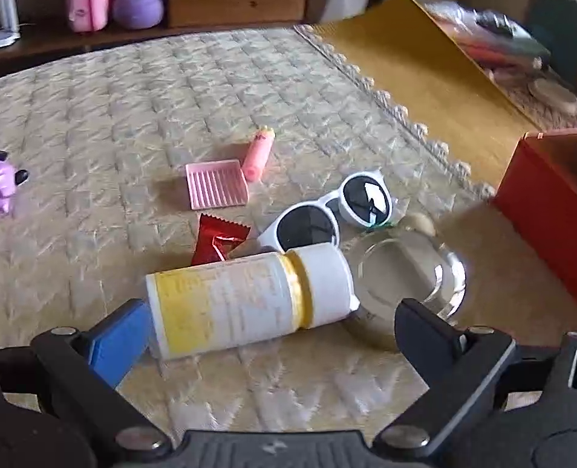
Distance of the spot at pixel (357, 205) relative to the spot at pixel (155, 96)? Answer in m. 0.246
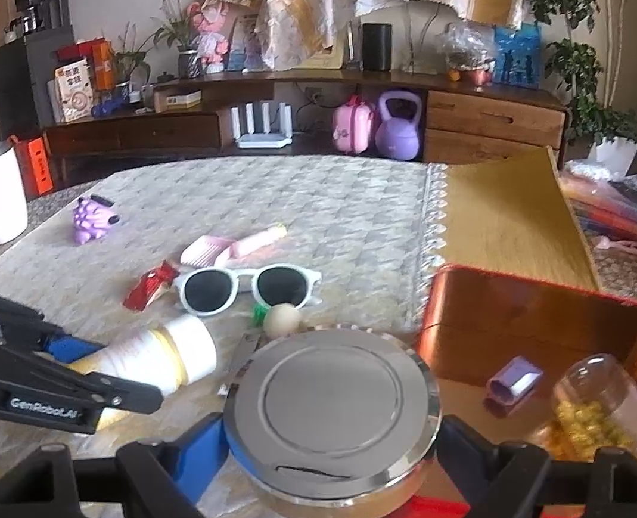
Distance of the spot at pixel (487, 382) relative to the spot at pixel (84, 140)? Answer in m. 2.322
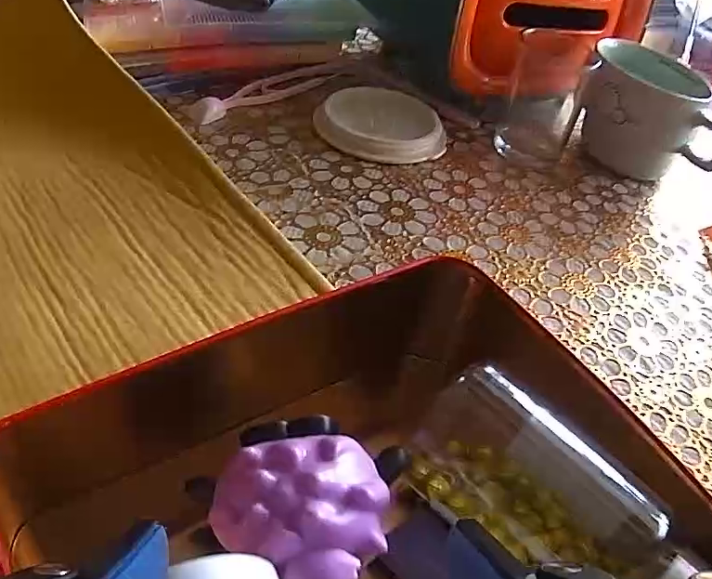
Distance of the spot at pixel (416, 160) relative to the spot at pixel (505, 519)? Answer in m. 0.258
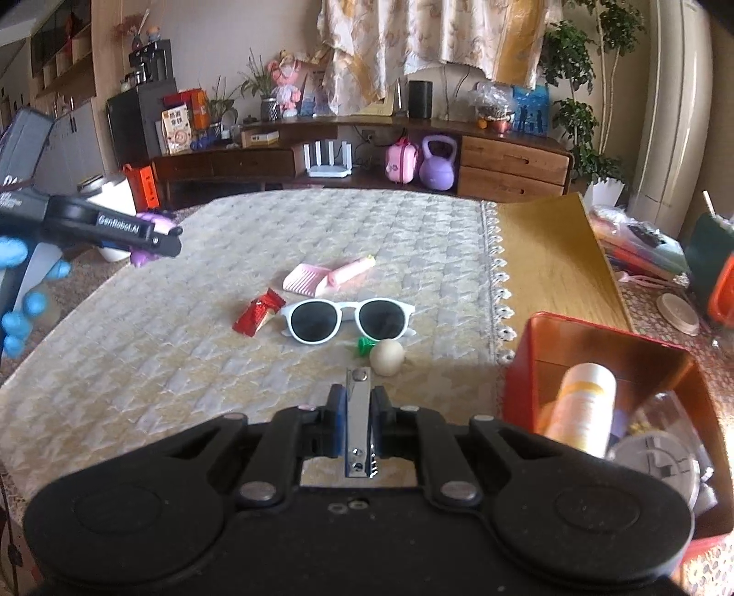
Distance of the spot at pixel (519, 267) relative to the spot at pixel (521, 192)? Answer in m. 1.200
